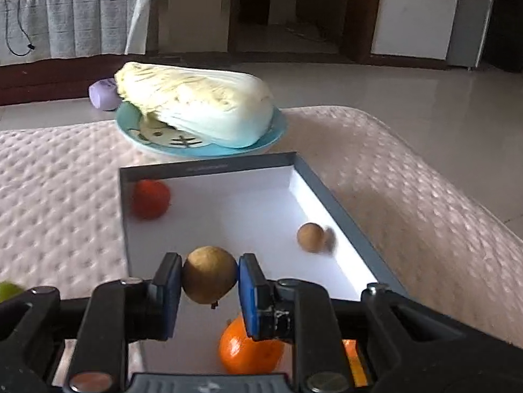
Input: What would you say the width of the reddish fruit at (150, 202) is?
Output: approximately 3.3 centimetres
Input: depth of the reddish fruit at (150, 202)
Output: approximately 34.6 centimetres
